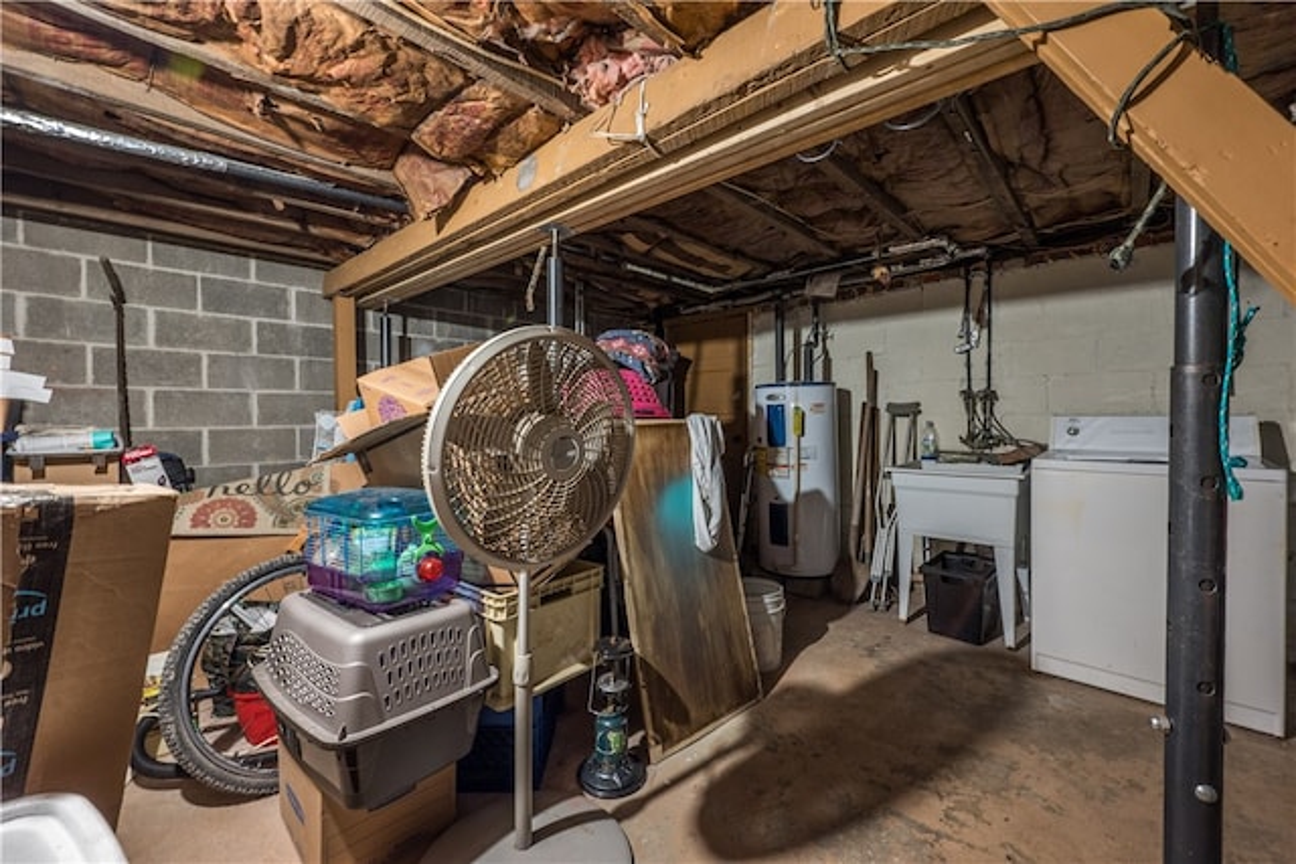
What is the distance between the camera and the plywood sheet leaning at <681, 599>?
2.12m
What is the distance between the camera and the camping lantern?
1.77m
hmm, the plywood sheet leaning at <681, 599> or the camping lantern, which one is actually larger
The plywood sheet leaning
